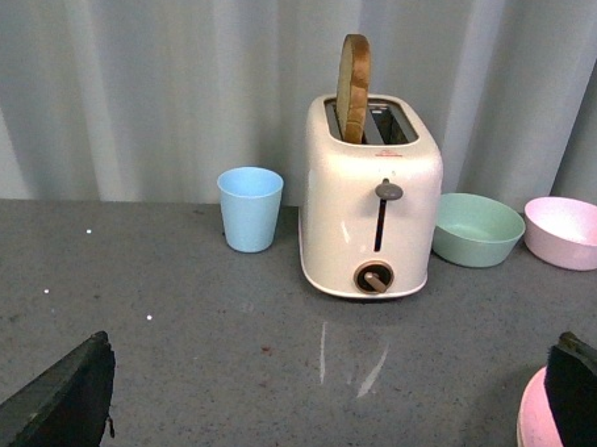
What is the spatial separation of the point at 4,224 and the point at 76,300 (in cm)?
21.7

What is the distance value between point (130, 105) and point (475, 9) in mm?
438

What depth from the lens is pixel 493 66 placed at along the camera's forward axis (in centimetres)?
67.5

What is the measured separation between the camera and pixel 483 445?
1.365 feet

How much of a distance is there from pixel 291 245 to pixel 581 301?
33.9cm

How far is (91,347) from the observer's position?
3.52 inches

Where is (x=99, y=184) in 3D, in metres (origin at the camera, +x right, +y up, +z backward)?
(-0.281, 0.054, -0.732)

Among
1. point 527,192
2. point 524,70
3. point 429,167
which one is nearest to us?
point 429,167

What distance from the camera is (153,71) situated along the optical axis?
0.67 m

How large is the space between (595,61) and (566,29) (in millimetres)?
62

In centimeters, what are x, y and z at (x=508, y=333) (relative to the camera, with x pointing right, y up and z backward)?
(21.3, -11.2, -53.7)

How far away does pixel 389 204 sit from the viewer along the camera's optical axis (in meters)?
0.49

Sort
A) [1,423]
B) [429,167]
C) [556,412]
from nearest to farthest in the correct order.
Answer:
1. [1,423]
2. [556,412]
3. [429,167]

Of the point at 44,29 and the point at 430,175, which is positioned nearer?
the point at 430,175

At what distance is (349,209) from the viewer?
50.0 centimetres

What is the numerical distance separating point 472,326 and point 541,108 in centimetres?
30.7

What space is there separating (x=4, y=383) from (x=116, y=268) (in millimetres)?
188

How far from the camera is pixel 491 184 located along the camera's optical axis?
75.9cm

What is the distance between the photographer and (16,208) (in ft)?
2.37

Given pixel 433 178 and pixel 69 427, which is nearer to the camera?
pixel 69 427

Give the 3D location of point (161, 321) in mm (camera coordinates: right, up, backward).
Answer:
(-140, -100, -526)

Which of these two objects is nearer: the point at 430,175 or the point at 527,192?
the point at 430,175

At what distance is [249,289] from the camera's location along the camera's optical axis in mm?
579
